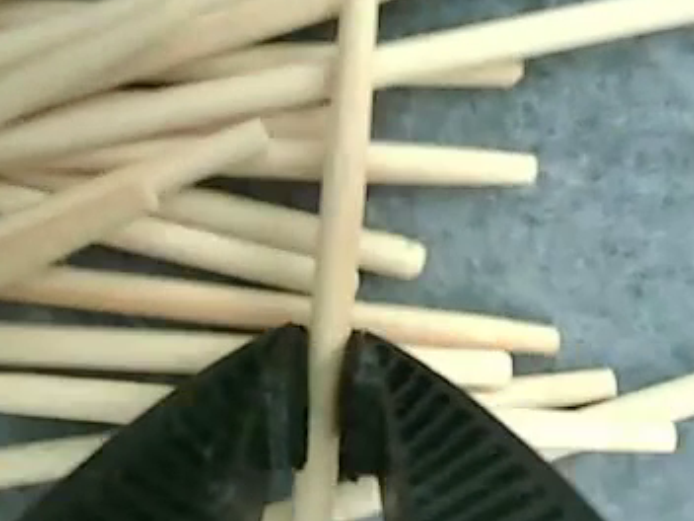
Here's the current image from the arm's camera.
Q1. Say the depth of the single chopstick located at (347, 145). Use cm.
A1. 11.8

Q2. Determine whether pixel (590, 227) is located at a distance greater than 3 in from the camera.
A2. yes

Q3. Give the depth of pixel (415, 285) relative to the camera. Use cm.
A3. 12.9

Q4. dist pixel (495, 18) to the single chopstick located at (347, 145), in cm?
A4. 2.8

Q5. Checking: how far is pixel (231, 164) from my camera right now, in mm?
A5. 118

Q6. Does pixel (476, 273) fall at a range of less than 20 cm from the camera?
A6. yes

